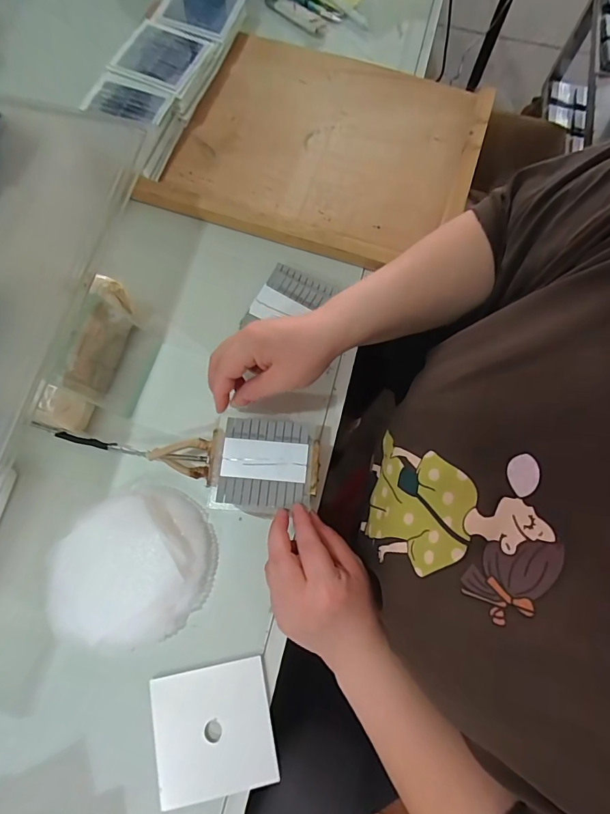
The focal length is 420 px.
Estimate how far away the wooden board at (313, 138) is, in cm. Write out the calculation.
Opposite edges: (189, 121), (467, 198)
Physical size ≈ 36.0 cm
Size in pixels = √((467 − 189)² + (198 − 121)²) = 288 px
Depth = focal length × physical size / size in pixels = 420 × 36.0 / 288 = 52.5 cm
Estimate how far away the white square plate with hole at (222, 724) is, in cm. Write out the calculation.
Opposite edges: (200, 668), (221, 797)
Physical size ≈ 11.2 cm
Size in pixels = √((221 − 200)² + (797 − 668)²) = 131 px
Depth = focal length × physical size / size in pixels = 420 × 11.2 / 131 = 35.9 cm
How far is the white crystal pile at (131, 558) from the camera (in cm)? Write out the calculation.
Opposite edges: (48, 569), (216, 569)
Physical size ≈ 15.1 cm
Size in pixels = 216 − 48 = 168 px
Depth = focal length × physical size / size in pixels = 420 × 15.1 / 168 = 37.8 cm
